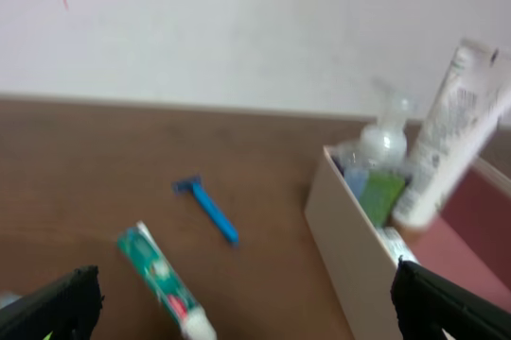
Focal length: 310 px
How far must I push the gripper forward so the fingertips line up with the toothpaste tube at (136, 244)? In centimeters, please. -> 16.0 centimeters
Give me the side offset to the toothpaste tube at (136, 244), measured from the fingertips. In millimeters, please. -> 98 millimeters left
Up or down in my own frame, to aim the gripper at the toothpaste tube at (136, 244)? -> down
